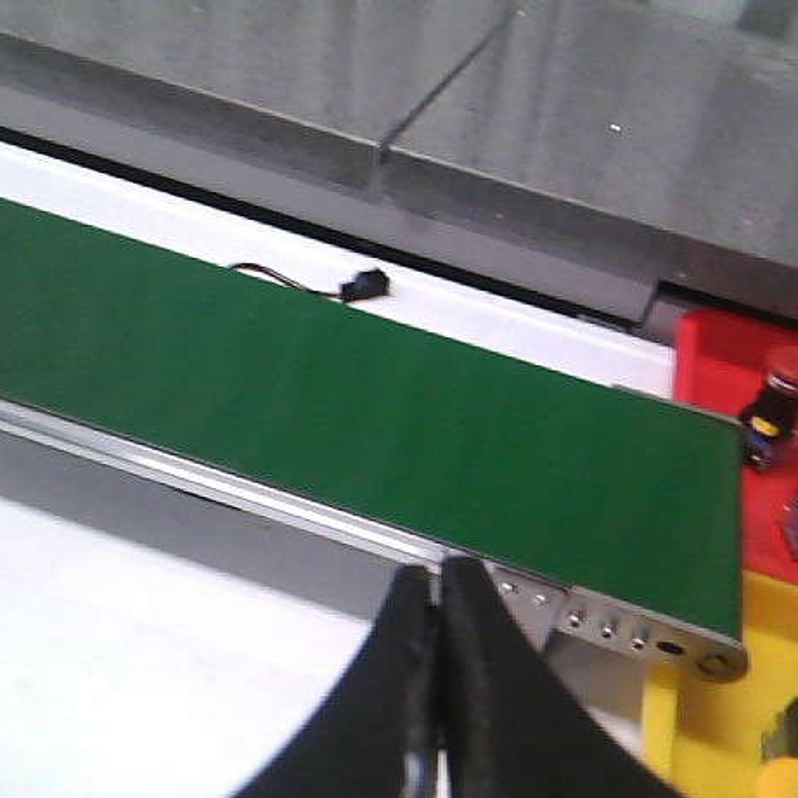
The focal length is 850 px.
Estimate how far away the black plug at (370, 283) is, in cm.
65.9
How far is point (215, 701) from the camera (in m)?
0.375
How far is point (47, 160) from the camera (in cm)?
70.5
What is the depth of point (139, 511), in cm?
44.6
